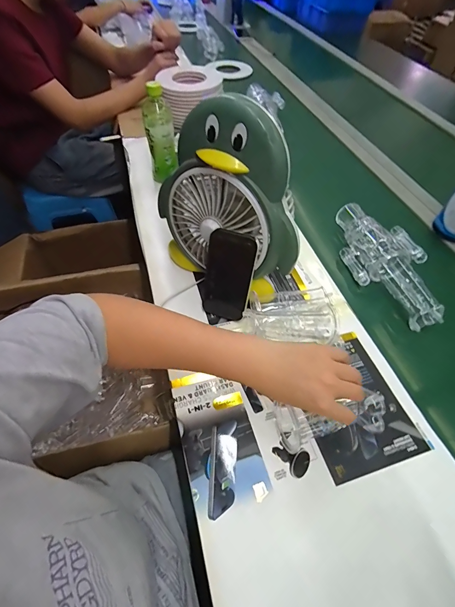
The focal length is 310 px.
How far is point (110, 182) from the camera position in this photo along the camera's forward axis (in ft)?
3.942

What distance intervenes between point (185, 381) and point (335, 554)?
27.5 cm

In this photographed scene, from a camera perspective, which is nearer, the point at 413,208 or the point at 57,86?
the point at 413,208

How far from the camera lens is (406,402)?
1.492 ft

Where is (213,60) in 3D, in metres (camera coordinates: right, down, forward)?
(-0.061, -1.059, 1.355)

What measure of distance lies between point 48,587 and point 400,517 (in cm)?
37.4

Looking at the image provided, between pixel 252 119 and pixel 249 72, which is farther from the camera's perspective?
pixel 249 72

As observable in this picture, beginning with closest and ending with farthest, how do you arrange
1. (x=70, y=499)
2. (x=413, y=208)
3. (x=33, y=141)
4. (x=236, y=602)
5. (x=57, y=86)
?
1. (x=70, y=499)
2. (x=236, y=602)
3. (x=413, y=208)
4. (x=57, y=86)
5. (x=33, y=141)

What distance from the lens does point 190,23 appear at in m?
1.643

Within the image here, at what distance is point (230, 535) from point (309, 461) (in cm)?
13.1

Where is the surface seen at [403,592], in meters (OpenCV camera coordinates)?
(0.190, 0.311, 0.335)

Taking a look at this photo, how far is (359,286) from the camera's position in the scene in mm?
608

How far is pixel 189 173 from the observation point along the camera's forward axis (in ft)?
1.511

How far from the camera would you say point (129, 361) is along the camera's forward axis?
1.259 ft

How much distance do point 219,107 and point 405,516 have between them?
1.808ft

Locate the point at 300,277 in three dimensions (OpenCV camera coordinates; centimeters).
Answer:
(14.0, -4.9, 60.1)

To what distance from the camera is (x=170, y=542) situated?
43.2cm

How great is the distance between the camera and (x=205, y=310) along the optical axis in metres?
0.544

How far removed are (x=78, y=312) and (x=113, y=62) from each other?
125.3 centimetres

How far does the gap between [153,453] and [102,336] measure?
328 mm

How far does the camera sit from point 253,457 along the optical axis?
410 millimetres

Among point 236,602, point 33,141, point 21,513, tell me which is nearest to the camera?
point 21,513

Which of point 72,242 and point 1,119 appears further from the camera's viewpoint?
point 72,242
